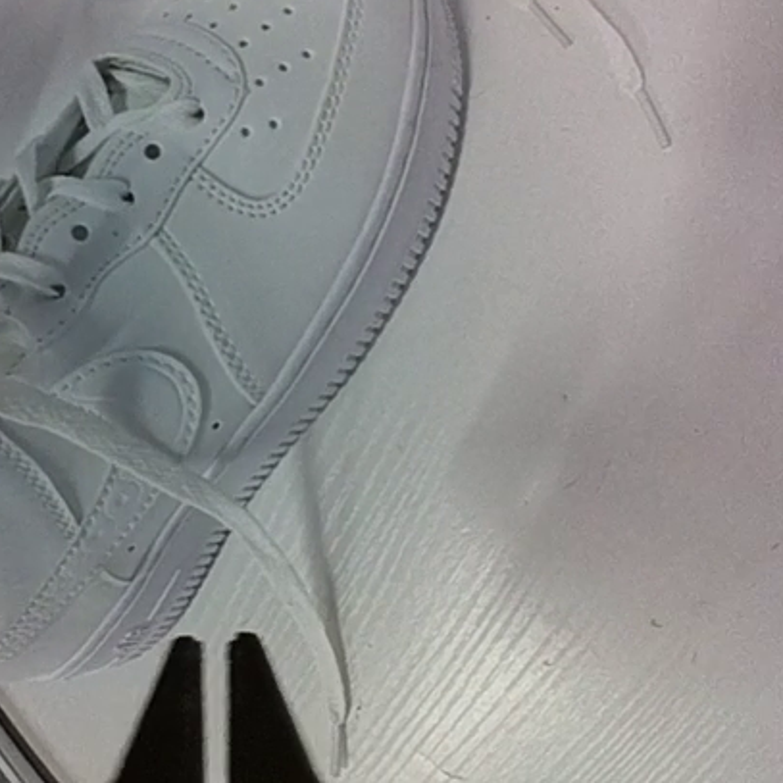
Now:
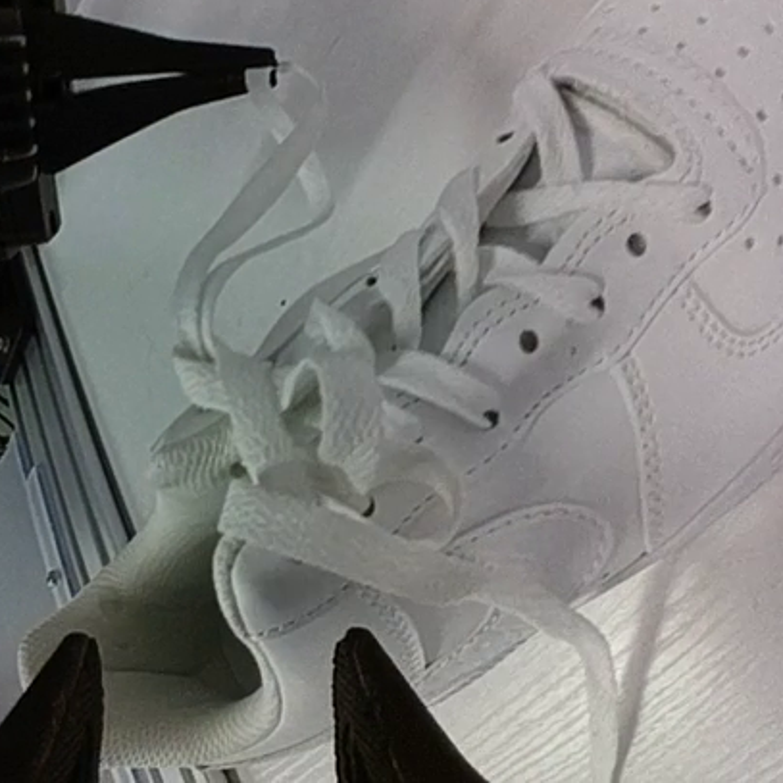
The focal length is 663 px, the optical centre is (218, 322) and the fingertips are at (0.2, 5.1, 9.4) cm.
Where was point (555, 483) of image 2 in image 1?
[124, 335]
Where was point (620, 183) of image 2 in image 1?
[132, 112]
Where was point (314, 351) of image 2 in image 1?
out of view
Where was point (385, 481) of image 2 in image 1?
out of view
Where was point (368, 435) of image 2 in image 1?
out of view
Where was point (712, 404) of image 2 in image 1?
[250, 258]
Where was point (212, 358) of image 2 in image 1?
out of view
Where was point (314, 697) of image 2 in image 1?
out of view
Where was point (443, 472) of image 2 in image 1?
[29, 333]
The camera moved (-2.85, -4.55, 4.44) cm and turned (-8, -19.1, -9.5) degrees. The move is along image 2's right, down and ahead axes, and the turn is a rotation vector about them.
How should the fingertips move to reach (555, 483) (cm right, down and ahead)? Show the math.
Same point in image 1: (124, 335)
Lens distortion: too large to triangulate
Depth by eye: about 10.4 cm
Right of the camera: about 5.9 cm
Down from the camera: about 2.8 cm
From the fingertips = (right, down, depth) - fingertips = (5.9, 2.8, 10.4) - (0.2, 5.1, 9.4) = (5.7, -2.3, 1.0) cm
Between the fingers? no
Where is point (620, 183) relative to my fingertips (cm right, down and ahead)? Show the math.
Same point in image 1: (132, 112)
Lens distortion: too large to triangulate
Depth by eye: about 9.4 cm
Right of the camera: about 6.6 cm
Down from the camera: about -2.3 cm
From the fingertips = (right, down, depth) - fingertips = (6.6, -2.3, 9.4) - (0.2, 5.1, 9.4) = (6.4, -7.4, 0.0) cm
Between the fingers? no
